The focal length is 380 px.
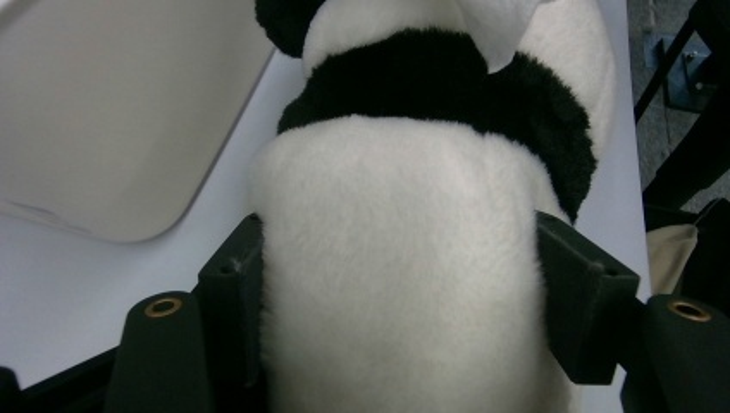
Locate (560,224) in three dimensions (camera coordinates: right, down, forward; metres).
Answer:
(0.045, 0.004, 0.086)

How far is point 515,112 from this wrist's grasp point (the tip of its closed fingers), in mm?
53

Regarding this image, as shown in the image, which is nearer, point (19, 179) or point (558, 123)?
point (558, 123)

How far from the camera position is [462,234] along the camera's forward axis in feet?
0.26

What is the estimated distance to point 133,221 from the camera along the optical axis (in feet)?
0.66

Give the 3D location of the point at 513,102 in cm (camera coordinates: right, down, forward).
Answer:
(4.6, -3.3, 11.6)

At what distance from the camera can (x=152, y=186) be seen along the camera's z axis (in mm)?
199

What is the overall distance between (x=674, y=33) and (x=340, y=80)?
1.73 m

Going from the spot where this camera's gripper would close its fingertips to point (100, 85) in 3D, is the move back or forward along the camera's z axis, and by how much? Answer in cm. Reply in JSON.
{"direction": "forward", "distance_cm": 3.5}

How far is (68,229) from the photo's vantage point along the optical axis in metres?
0.22

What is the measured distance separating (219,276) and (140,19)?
0.14m

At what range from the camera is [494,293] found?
77 millimetres

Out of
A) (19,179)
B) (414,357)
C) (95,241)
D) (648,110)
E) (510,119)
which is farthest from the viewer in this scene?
(648,110)

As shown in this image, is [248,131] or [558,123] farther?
[248,131]

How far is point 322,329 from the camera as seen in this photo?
0.08 metres

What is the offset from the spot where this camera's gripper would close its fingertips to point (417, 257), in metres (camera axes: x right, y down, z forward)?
(0.001, 0.003, -0.036)

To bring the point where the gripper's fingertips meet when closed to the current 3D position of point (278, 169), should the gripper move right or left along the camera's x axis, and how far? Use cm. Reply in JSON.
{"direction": "left", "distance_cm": 3.1}

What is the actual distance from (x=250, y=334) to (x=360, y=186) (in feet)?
0.12

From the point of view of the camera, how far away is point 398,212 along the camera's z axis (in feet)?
0.26

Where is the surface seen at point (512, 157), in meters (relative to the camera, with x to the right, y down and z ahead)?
(0.035, -0.012, 0.088)

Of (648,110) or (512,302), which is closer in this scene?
(512,302)

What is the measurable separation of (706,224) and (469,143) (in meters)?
0.52

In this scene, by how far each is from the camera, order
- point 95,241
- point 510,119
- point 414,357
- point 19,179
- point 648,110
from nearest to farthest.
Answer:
point 414,357, point 510,119, point 19,179, point 95,241, point 648,110

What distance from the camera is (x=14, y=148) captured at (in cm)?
13.1

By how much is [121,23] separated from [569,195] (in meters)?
0.17

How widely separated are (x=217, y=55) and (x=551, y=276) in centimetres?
21.9

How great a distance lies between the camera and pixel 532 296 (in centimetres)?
7.9
